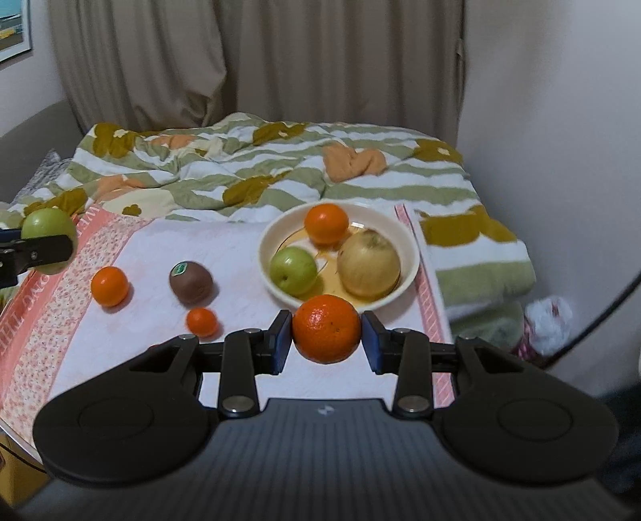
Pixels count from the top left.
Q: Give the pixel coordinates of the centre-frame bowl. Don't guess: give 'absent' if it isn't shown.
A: (407, 276)
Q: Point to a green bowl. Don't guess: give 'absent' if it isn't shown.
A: absent
